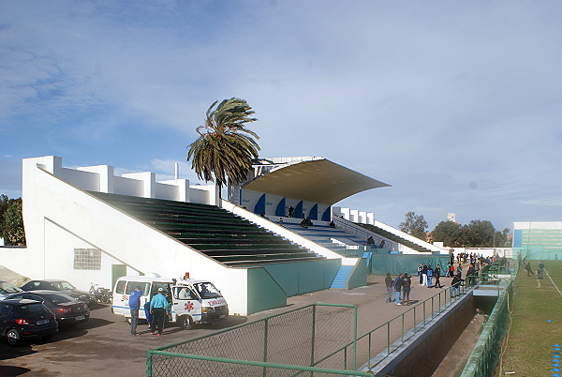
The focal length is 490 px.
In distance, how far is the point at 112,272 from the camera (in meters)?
24.6

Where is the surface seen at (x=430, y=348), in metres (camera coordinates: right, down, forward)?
(5.44, 5.82, 17.89)

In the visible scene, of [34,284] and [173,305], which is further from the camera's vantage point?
[34,284]

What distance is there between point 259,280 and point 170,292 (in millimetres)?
4945

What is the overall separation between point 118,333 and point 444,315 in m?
13.0

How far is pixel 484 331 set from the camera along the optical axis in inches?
456

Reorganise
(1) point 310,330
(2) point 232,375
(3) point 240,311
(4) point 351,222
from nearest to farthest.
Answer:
(2) point 232,375 → (1) point 310,330 → (3) point 240,311 → (4) point 351,222

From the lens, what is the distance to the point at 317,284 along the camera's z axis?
101 ft

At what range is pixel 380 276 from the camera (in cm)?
4262

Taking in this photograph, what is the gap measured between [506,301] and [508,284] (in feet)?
13.9

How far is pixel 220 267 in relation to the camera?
72.2 feet

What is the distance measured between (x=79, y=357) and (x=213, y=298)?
18.9ft

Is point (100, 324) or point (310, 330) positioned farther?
point (100, 324)

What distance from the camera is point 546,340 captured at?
61.3ft

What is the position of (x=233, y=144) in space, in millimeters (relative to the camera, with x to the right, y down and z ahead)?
(-3995, -3679, 41469)

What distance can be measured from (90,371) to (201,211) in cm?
2436

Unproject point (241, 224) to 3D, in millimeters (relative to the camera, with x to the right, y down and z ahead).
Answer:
(-3015, 2731, 37188)

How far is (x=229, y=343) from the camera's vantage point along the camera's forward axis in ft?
29.7

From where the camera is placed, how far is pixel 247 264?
25.4 m

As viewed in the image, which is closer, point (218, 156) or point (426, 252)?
point (218, 156)

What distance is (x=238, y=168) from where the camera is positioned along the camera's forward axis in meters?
41.2

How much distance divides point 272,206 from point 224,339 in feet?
139

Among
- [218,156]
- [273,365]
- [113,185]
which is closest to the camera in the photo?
[273,365]
